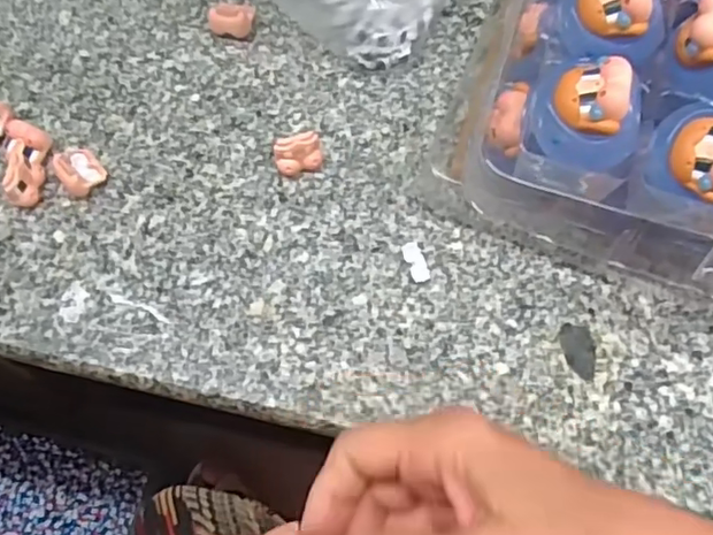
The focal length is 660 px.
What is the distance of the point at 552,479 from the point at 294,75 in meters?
0.256

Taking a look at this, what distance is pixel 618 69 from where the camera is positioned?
0.235 m

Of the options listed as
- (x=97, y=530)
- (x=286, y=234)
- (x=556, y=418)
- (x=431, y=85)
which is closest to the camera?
(x=556, y=418)

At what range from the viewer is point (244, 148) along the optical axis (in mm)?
346

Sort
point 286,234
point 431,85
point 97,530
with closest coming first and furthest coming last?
point 286,234 < point 431,85 < point 97,530

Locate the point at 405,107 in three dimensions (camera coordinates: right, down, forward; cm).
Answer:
(2.6, -8.6, 35.5)

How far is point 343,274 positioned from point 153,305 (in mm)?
91

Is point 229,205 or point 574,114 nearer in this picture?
point 574,114

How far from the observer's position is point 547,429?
0.938 feet

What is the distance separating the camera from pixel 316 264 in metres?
0.319

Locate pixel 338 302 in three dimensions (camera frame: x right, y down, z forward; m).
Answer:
(-0.009, 0.016, 0.311)

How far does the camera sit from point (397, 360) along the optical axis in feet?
0.981

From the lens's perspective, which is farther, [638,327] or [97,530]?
[97,530]

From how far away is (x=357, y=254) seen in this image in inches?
12.63

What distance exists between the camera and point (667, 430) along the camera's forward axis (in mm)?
285

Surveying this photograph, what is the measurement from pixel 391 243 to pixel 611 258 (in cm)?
10.6

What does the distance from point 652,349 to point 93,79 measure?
32.1cm

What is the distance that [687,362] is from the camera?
0.975 feet

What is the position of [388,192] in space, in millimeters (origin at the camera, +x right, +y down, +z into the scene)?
(16, -38, 335)

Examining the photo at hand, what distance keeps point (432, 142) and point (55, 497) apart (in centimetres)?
86.2

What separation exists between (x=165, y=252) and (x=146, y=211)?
2.6cm

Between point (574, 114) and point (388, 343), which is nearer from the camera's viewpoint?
point (574, 114)

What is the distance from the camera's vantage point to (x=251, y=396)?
29.3cm
